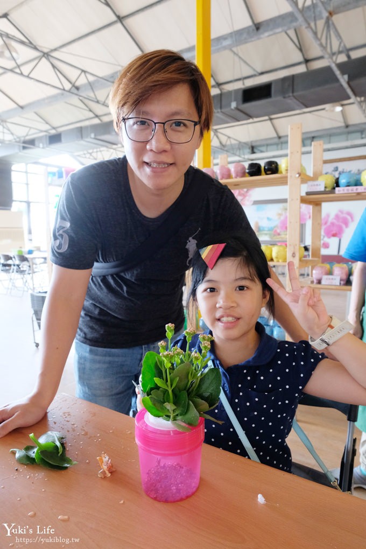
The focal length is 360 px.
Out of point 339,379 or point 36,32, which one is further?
point 36,32

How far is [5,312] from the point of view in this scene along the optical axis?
6.47 meters

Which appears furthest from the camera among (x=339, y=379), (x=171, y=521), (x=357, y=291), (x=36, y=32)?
(x=36, y=32)

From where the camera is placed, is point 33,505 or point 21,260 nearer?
point 33,505

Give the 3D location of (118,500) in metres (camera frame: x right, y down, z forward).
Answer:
(-0.12, 0.43, 0.69)

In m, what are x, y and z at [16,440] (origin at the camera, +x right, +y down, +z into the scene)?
(-0.41, 0.41, 0.88)

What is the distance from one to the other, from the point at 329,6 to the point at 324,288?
13.9 ft

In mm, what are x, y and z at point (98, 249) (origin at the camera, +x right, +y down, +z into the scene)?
(-272, -80, 1159)

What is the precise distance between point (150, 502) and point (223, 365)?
51 centimetres

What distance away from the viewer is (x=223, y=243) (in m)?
1.10

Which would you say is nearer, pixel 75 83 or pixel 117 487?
pixel 117 487

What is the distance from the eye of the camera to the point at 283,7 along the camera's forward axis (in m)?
5.50

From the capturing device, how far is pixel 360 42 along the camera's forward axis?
6605 millimetres

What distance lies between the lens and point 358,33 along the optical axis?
21.1 ft

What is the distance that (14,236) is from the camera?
13.4 meters

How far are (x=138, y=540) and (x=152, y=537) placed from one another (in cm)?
2

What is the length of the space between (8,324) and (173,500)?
5.65 metres

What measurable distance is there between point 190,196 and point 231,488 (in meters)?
0.86

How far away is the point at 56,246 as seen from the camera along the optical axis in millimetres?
1040

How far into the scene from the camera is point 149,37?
6.68 m

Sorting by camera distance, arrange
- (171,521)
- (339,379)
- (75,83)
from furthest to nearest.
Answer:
(75,83), (339,379), (171,521)

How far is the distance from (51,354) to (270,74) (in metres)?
8.49

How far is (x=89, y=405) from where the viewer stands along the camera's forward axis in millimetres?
1074
